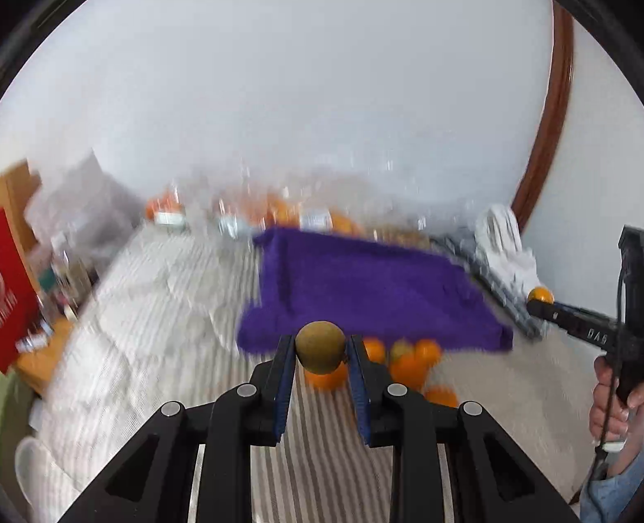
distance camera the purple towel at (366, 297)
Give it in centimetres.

roughly 34 cm

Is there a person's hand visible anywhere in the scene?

Yes, a hand is visible at the right edge.

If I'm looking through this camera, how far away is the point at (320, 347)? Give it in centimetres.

roughly 11 cm

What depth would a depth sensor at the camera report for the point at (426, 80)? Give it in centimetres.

roughly 41 cm

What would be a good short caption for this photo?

Gripper holding a round fruit

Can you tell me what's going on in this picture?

A black gripper holds a round brownish fruit above a striped, quilted surface with a purple cloth, oranges and plastic bags, while a hand at the right holds another black device with an orange fruit at its tip.

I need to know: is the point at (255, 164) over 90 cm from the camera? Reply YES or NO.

NO

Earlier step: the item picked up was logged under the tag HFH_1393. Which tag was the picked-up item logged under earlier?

HFH_1393

